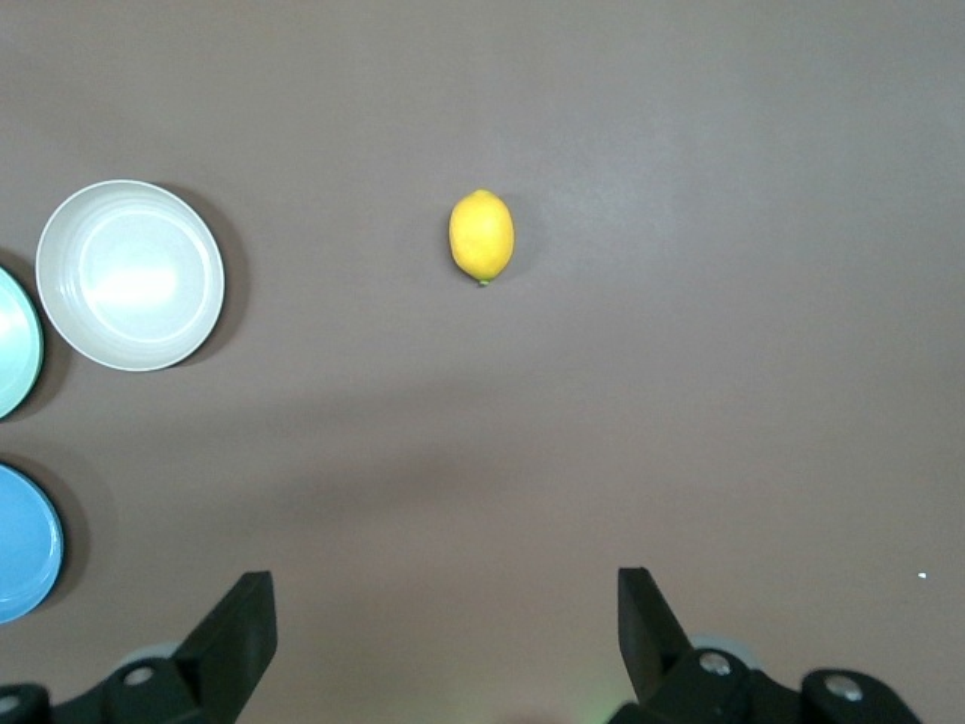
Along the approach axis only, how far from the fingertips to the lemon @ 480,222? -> That'd be 40.9 cm.
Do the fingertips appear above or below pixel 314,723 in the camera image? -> The fingertips appear above pixel 314,723 in the camera image.
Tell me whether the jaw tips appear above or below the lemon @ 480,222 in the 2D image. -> In the 2D image, the jaw tips are below the lemon @ 480,222.
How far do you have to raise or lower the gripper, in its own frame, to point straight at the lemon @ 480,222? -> Shift 14.8 cm up.
